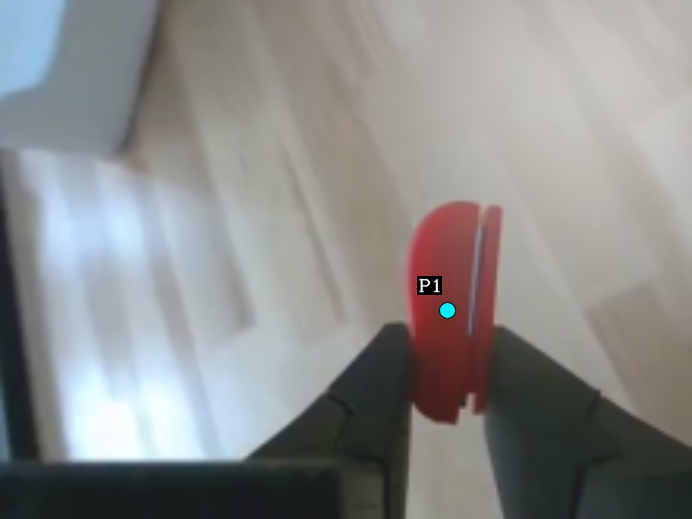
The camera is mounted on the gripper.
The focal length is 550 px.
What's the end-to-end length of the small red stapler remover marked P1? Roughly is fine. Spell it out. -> four centimetres
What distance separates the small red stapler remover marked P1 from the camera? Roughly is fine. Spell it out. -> ten centimetres
